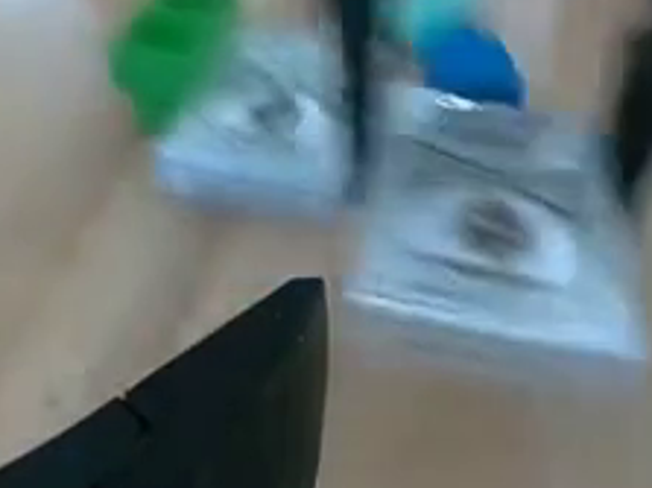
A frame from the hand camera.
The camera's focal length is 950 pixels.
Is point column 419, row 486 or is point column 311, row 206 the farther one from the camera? Point column 311, row 206 is the more distant one.
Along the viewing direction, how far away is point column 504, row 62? 35.2 cm, roughly.
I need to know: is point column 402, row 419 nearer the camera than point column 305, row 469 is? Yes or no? No
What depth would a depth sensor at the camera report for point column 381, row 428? It's roughly 26.4 cm from the lens.
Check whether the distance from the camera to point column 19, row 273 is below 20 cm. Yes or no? No
